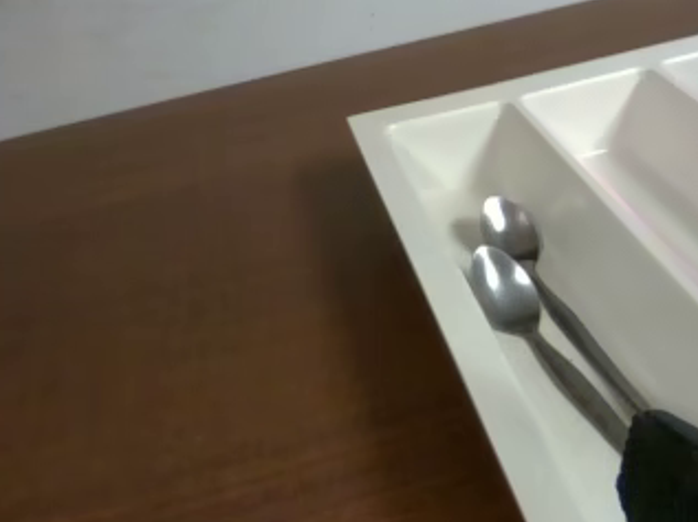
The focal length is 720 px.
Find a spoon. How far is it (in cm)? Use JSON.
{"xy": [503, 287], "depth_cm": 32.5}
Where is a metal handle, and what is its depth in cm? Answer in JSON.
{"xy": [566, 377], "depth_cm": 29.8}
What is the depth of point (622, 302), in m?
0.306
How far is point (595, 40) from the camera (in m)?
0.557
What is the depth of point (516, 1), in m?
0.621
